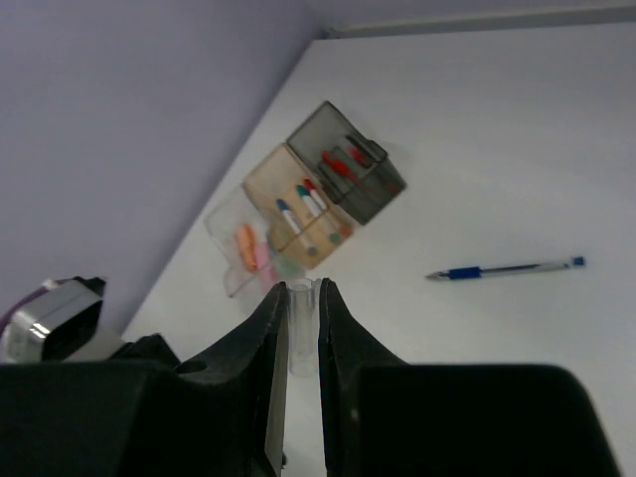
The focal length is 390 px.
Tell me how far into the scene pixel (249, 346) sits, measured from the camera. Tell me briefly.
About 8.7 centimeters from the camera.
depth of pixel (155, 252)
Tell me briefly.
The depth is 69.7 centimeters.
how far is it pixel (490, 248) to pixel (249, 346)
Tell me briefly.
The distance is about 33.9 centimeters.
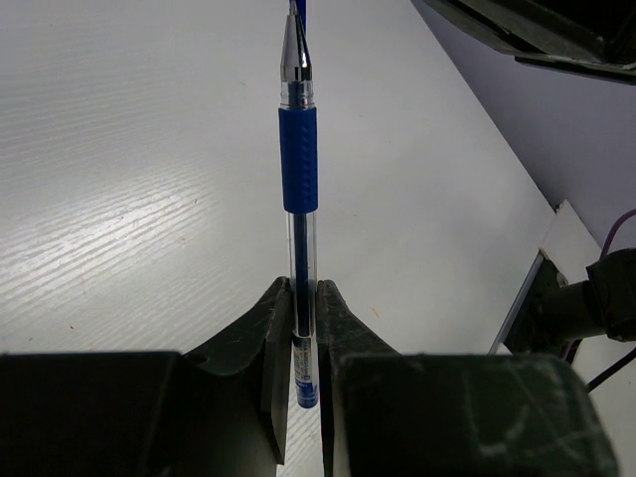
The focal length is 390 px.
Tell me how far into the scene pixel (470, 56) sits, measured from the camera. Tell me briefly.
About 66.3 centimeters from the camera.
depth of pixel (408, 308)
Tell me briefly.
The depth is 35.6 centimeters.
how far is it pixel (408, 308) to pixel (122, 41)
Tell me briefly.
The distance is about 31.8 centimeters.
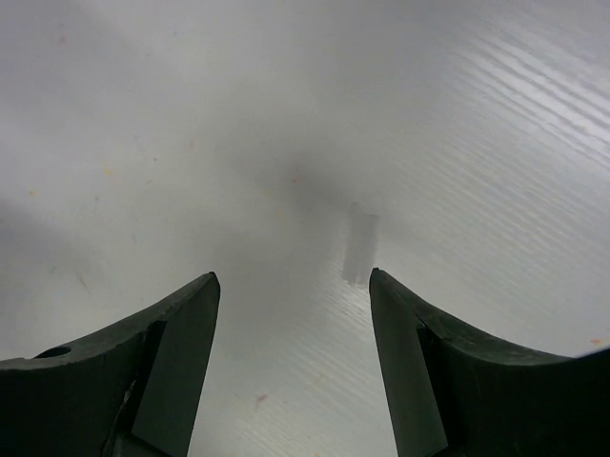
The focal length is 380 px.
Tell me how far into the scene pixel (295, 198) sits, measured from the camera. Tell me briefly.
About 20.7 centimeters from the camera.
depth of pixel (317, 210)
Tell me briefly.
The depth is 20.5 centimeters.
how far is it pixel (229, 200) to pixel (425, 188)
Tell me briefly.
The distance is about 10.9 centimeters.
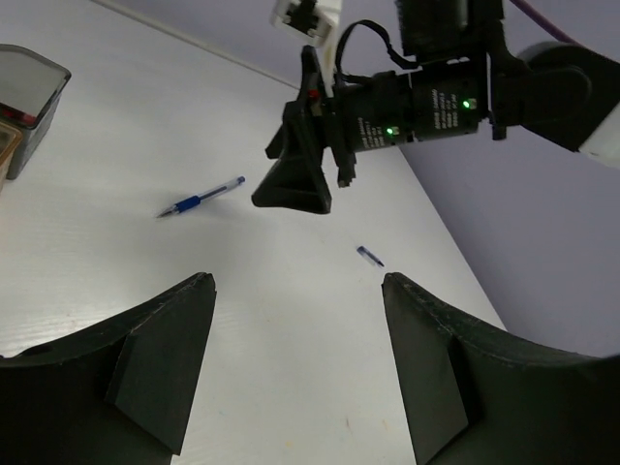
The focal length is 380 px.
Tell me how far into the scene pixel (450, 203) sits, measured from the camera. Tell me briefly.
About 89.6 centimeters from the camera.
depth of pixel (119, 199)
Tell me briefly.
The depth is 33.8 centimeters.
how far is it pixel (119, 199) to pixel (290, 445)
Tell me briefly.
The distance is about 26.0 centimeters.
